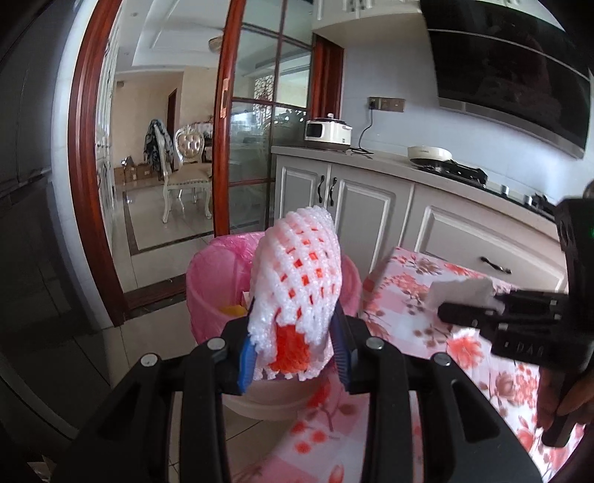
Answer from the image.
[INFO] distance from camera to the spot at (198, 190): 290.9cm
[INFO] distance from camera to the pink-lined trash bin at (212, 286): 34.5cm
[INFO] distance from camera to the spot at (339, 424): 17.9cm
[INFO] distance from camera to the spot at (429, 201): 67.9cm
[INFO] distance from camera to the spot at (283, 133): 138.8cm
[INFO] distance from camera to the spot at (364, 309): 35.6cm
